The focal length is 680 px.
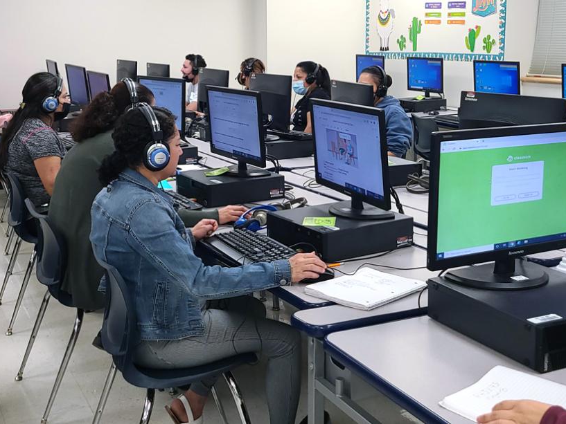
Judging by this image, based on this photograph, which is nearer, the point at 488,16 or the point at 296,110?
the point at 296,110

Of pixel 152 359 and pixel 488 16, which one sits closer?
pixel 152 359

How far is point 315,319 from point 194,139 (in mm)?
3161

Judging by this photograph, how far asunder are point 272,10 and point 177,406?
5668mm

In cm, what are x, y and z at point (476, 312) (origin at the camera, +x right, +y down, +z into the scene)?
(43, 22, 153)

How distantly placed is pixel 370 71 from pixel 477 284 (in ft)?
9.72

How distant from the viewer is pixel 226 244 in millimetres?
2298

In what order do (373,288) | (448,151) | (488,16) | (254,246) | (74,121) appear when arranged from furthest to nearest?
1. (488,16)
2. (74,121)
3. (254,246)
4. (373,288)
5. (448,151)

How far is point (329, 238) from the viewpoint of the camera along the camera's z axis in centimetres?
208

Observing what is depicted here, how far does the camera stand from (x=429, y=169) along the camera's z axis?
1569 mm

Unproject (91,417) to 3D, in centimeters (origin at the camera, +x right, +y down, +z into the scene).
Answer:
(-71, 77, 252)

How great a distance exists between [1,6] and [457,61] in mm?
4434

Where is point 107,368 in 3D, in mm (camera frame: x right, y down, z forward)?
(-752, 672, 2911)

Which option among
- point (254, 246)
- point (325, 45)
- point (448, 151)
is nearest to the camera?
point (448, 151)

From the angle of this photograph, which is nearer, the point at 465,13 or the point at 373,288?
the point at 373,288

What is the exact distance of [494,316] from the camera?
4.85ft

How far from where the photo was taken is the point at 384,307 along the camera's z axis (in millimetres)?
1732

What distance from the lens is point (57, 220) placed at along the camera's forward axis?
2489 millimetres

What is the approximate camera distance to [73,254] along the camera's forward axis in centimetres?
246

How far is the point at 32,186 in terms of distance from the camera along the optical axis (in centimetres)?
329

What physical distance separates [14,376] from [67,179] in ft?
3.15

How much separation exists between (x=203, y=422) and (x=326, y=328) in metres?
1.05

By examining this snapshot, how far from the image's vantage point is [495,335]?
1488 mm
